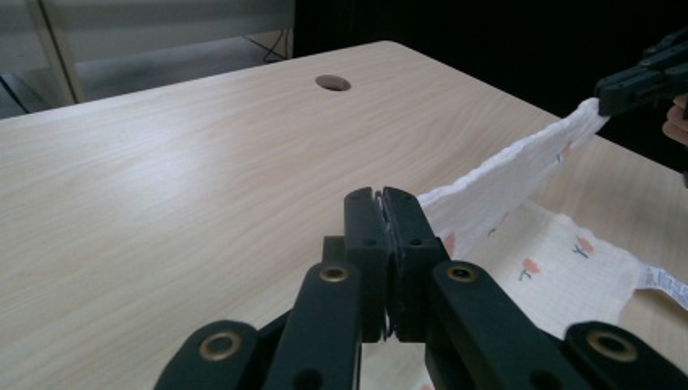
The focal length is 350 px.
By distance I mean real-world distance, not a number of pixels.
Pixel (x=270, y=332) and pixel (x=614, y=173) are 0.513 m apart.
Pixel (x=301, y=254) and pixel (x=309, y=57) are 0.372 m apart.
Pixel (x=591, y=99) and pixel (x=648, y=200) are 0.222 m apart.
In this image, the depth of pixel (x=301, y=254) is roughly 0.257 m.
